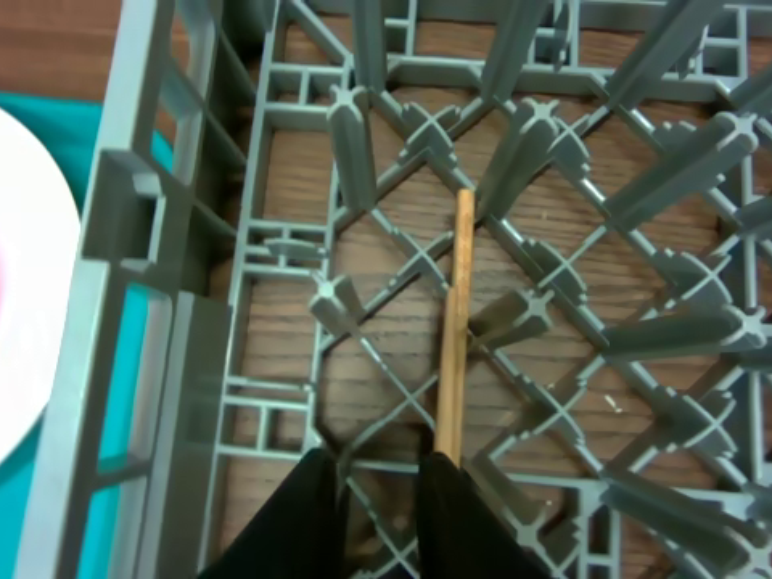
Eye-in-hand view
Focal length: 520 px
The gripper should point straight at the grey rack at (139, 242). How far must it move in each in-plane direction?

left: 7 centimetres, up: 2 centimetres

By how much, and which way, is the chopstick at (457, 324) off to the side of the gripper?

right: 3 centimetres

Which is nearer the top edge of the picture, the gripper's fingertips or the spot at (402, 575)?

the gripper's fingertips

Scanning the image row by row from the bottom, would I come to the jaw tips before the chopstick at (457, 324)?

yes

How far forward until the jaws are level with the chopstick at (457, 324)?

9 centimetres

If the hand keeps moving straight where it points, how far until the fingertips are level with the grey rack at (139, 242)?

7 centimetres

